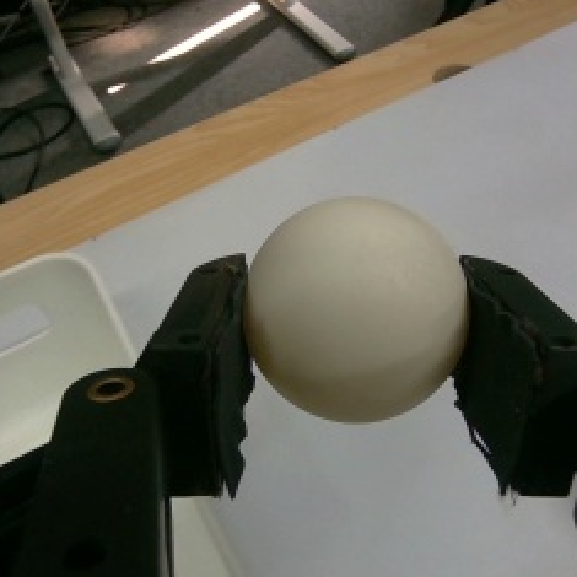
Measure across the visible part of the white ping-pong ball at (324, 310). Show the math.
Physical size ≈ 3.9 cm
Endpoints: (244, 310), (467, 310)
Apparent size = 467 - 244 = 223 px
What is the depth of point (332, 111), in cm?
46.8
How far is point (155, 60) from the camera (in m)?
1.651
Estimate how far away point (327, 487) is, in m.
0.257
